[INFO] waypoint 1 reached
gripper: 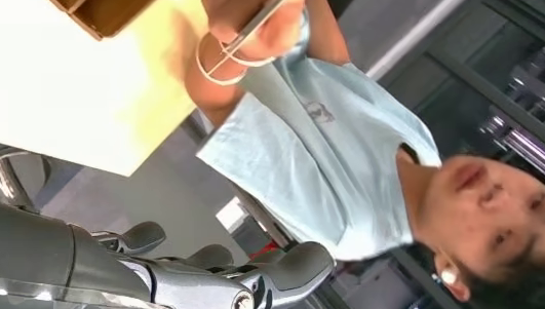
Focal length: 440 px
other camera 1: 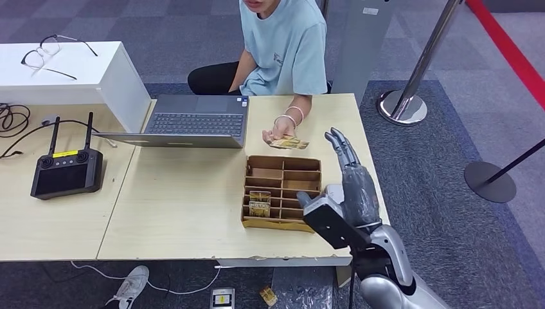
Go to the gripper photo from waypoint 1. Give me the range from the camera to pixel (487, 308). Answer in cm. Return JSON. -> {"result_cm": 57.1}
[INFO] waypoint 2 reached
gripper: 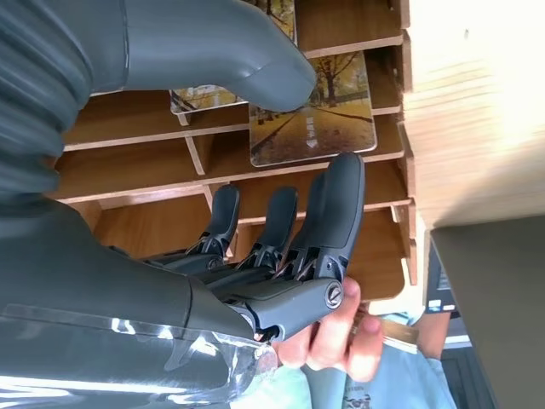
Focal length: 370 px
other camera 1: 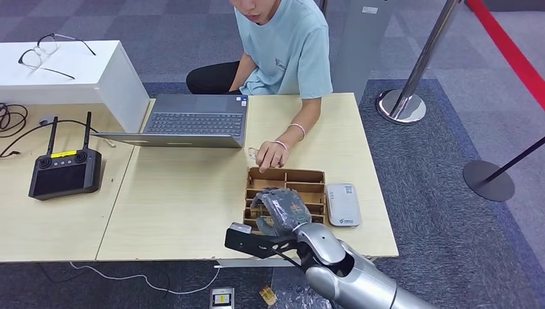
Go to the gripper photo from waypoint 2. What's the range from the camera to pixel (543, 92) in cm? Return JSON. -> {"result_cm": 24.4}
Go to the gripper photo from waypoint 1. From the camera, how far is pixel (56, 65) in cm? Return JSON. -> {"result_cm": 45.9}
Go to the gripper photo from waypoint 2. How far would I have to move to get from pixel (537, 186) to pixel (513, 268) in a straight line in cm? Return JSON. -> {"result_cm": 8.3}
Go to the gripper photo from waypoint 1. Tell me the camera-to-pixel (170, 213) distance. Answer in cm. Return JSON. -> {"result_cm": 114.6}
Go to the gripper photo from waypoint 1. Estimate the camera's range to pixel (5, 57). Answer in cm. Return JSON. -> {"result_cm": 41.0}
